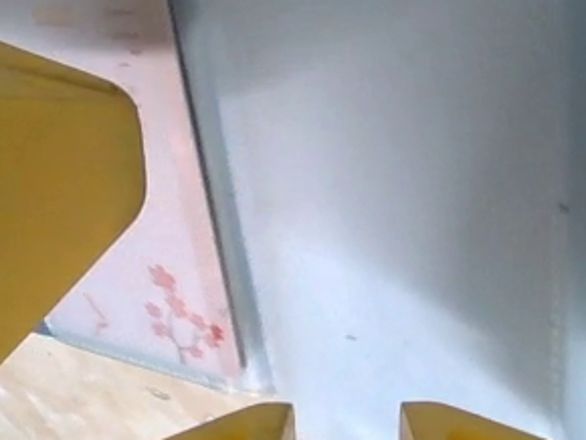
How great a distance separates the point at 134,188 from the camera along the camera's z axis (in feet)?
0.339

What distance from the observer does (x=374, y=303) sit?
14.3cm

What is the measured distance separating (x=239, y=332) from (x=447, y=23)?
3.14 inches

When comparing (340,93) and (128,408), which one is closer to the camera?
(340,93)

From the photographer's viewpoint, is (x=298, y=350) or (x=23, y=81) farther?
(x=298, y=350)

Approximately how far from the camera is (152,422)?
7.76 inches

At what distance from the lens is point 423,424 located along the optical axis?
0.084 m

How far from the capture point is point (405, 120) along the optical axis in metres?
0.123

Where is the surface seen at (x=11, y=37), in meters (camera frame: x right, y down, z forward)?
(-0.054, -0.035, 0.154)

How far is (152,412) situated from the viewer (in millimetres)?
195

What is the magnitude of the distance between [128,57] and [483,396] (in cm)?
8.6

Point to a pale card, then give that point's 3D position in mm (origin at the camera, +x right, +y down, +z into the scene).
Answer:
(61,1), at (-42, -39, 142)

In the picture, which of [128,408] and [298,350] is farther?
[128,408]

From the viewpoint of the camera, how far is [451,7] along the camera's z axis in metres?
0.110

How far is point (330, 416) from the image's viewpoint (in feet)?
0.532

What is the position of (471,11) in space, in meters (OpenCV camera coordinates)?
(0.025, -0.030, 0.109)

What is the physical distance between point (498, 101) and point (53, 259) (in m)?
0.064
